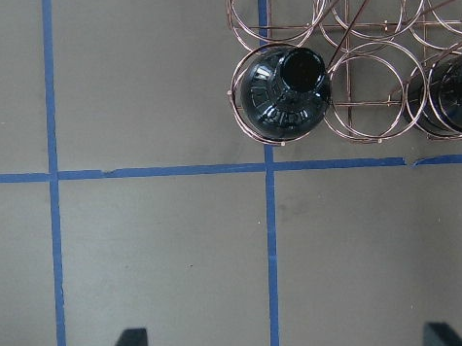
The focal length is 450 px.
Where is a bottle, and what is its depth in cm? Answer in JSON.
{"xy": [284, 88], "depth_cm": 25.8}
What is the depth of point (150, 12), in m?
0.505
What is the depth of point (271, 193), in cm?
51.2
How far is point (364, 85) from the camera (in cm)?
50.8
